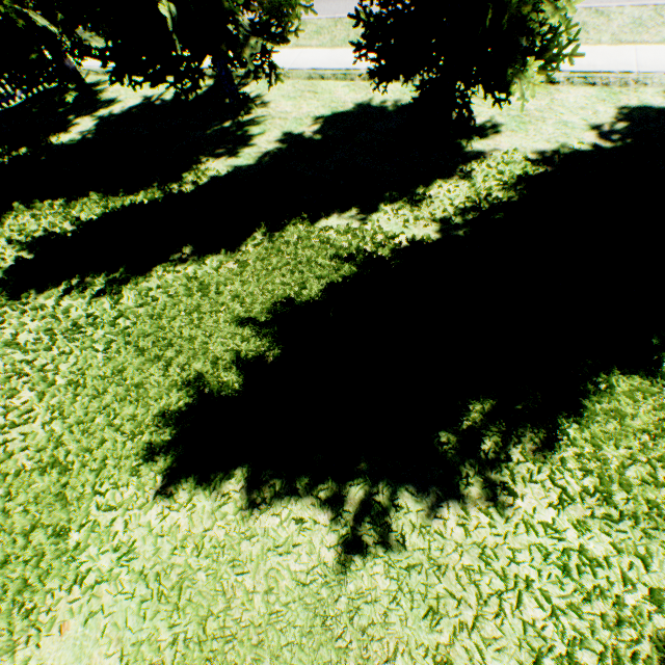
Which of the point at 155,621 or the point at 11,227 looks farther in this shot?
the point at 11,227

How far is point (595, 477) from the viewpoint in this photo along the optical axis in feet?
9.48

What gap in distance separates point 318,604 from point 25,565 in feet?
8.72

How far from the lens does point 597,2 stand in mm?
8555

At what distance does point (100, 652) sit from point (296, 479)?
1.93 m

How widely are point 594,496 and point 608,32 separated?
1034cm

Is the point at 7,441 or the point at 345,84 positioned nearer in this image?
the point at 7,441

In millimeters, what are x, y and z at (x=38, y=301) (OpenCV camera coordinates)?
(-4476, -467, 5070)

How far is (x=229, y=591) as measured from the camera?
2750mm

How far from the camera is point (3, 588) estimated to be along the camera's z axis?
286cm

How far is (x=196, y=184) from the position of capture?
693cm

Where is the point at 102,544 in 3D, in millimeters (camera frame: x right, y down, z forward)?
(-2063, 1905, 2980)

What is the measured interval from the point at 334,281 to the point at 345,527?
2.93 m

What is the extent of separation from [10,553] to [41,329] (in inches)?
111

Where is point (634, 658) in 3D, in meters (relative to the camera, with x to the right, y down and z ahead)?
(2.01, 2.17, 2.21)

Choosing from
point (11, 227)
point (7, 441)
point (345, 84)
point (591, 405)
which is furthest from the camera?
point (345, 84)

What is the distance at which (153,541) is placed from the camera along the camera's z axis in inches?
117

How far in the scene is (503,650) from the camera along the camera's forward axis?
231 cm

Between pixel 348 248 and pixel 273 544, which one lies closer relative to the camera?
pixel 273 544

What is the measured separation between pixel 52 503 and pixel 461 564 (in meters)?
3.83

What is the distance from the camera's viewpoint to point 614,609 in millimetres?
2393

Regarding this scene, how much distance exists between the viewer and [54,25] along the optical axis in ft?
27.0

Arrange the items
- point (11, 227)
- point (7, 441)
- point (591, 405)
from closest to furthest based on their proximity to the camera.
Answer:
point (591, 405) → point (7, 441) → point (11, 227)
